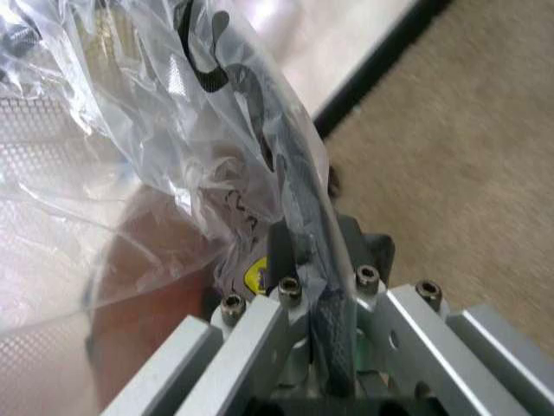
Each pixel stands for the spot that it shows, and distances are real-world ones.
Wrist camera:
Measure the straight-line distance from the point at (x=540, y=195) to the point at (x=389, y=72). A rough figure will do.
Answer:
25 centimeters
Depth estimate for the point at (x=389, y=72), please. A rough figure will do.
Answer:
47 centimeters
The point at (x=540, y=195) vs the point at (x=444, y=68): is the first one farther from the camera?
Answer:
no
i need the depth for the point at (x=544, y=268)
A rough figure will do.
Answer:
30 centimeters
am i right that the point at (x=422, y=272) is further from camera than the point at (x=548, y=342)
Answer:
yes
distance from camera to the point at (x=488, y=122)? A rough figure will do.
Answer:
36 centimeters
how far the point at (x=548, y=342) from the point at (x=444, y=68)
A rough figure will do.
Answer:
29 centimeters
